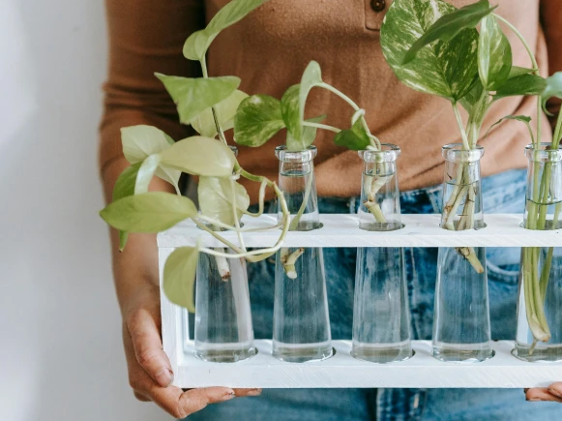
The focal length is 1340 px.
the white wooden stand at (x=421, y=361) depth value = 90.5 cm
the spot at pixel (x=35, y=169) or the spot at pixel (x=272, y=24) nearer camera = The spot at pixel (x=272, y=24)
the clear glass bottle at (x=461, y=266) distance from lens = 89.2 cm
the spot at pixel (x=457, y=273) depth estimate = 89.3 cm
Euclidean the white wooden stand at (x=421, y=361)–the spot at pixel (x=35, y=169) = 43.9 cm
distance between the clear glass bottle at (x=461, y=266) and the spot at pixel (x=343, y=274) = 12.9 cm
